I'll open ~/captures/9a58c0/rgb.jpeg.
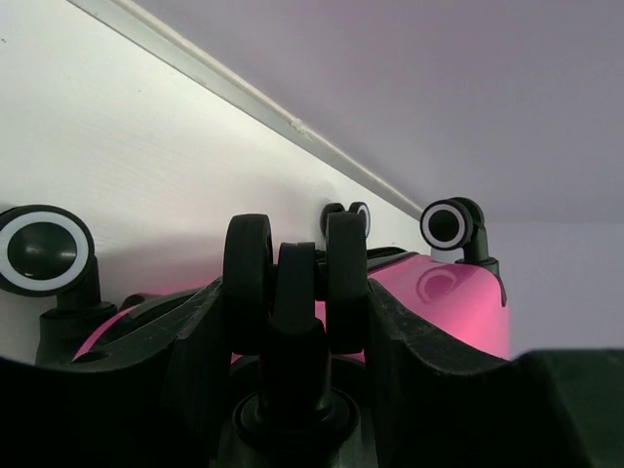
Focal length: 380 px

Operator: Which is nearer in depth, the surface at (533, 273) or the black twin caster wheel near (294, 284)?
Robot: The black twin caster wheel near (294, 284)
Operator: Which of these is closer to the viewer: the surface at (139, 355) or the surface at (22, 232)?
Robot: The surface at (139, 355)
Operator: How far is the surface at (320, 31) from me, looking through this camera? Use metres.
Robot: Roughly 0.332 metres
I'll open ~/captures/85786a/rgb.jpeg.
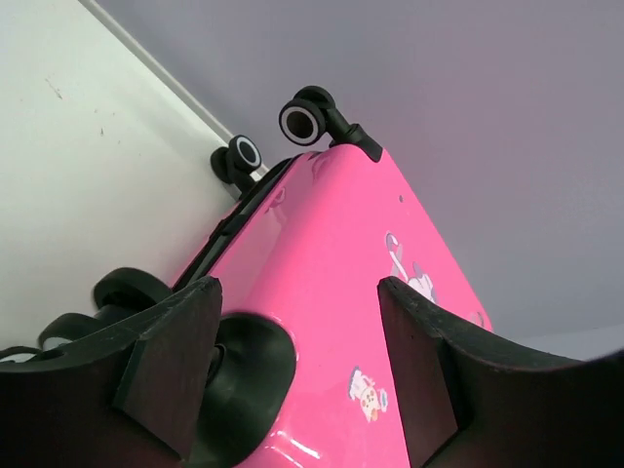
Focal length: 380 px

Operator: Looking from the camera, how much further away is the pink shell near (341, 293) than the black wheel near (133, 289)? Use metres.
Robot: Roughly 0.073 metres
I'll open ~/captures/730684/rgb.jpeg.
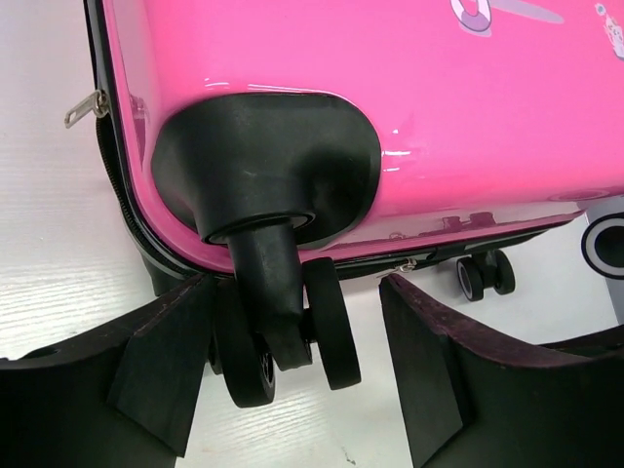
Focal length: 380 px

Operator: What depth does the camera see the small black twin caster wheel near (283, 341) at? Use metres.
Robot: Roughly 0.124 metres
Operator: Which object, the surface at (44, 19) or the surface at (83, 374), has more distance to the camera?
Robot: The surface at (44, 19)
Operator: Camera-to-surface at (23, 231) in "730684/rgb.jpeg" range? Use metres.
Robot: Roughly 0.284 metres
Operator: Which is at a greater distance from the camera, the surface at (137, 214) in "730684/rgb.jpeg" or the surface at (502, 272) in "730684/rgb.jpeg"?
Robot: The surface at (502, 272) in "730684/rgb.jpeg"
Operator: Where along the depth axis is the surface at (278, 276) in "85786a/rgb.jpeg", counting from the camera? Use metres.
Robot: Roughly 0.246 metres
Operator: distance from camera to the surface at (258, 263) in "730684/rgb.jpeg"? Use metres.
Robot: Roughly 0.113 metres
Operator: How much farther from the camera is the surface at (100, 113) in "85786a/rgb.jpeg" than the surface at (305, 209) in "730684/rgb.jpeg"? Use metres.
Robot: 0.309 metres
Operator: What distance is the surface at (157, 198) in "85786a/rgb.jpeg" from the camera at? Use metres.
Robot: Roughly 0.443 metres
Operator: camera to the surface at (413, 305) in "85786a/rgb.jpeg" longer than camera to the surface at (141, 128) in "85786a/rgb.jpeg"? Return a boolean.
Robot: False
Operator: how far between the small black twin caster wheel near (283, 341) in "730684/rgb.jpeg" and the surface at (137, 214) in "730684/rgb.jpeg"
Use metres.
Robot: Roughly 0.071 metres
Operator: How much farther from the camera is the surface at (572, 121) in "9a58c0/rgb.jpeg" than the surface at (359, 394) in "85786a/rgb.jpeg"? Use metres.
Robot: 0.169 metres
